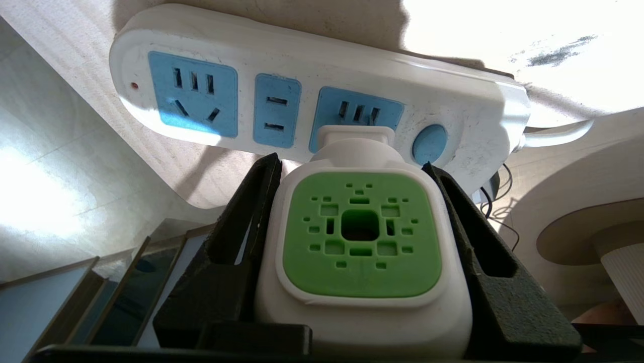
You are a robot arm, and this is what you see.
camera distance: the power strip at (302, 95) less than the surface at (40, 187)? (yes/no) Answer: Yes.
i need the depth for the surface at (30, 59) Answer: In this image, the depth of the surface at (30, 59) is roughly 1.01 metres.
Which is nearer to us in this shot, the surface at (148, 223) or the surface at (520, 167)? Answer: Of the surface at (148, 223) and the surface at (520, 167), the one in front from the camera's view is the surface at (520, 167).
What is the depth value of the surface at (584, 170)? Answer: In camera coordinates, the surface at (584, 170) has a depth of 1.08 metres.
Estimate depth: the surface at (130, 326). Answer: The z-distance from the camera to the surface at (130, 326) is 1.49 metres.
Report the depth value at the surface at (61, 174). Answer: The distance between the lens and the surface at (61, 174) is 1.44 metres.
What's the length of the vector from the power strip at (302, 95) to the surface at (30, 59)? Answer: Measured in 3D, the distance from the power strip at (302, 95) to the surface at (30, 59) is 1.31 metres.
